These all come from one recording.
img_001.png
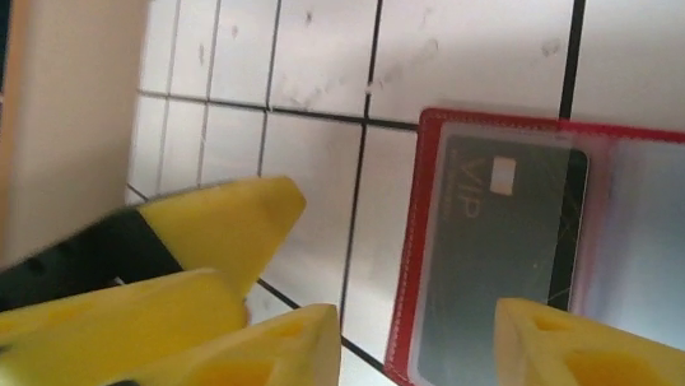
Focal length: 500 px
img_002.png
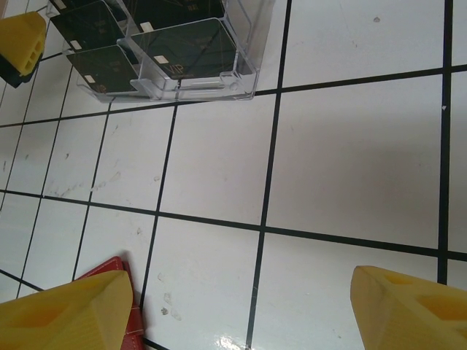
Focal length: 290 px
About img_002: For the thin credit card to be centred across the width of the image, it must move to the right.
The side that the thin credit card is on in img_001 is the right.
